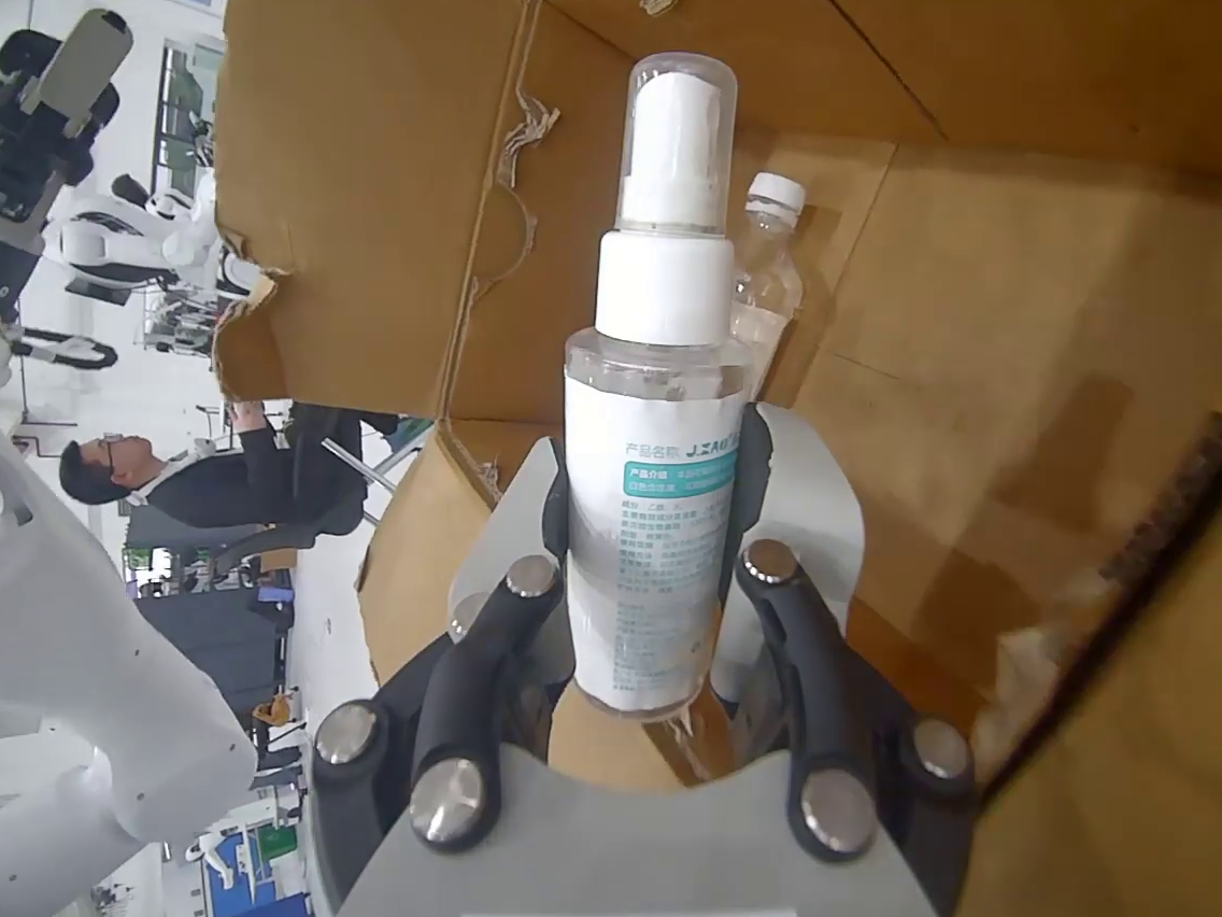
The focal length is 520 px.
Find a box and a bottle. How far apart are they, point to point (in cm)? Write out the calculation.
Box: pixel (1055, 132), depth ~ 18.8 cm
Bottle: pixel (658, 381), depth ~ 9.9 cm
Gap in the image plane ~ 19.2 cm
Depth gap = 18.8 - 9.9 = 8.9 cm
Straight-line distance = sqrt(gap in the image plane**2 + depth gap**2) = sqrt(19.2**2 + 8.9**2) = 21.2 cm
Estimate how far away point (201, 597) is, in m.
4.253
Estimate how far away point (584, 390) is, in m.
0.105
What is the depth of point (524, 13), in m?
0.238
